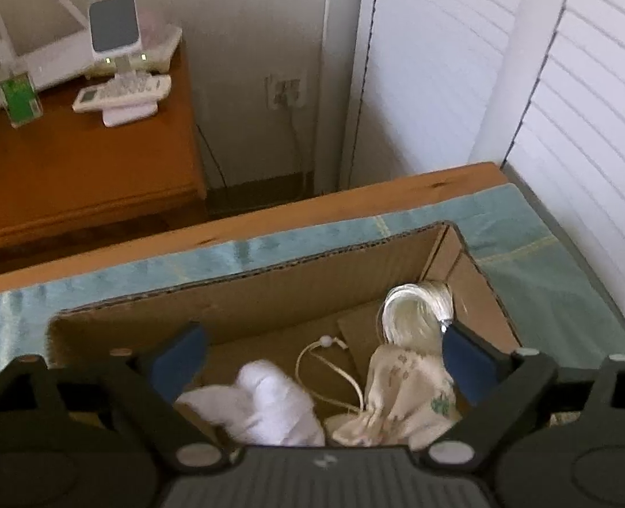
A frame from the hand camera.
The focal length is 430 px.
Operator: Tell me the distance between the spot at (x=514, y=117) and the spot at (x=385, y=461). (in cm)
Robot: About 39.6 centimeters
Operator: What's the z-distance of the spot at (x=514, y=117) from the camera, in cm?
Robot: About 36.8 centimeters
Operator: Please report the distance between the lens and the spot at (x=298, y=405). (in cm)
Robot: About 19.9 centimeters
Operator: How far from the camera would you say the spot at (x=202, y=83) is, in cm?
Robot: About 76.5 centimeters
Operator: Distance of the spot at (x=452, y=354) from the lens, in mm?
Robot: About 131 millimeters
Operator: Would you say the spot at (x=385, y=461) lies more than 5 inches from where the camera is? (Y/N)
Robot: N
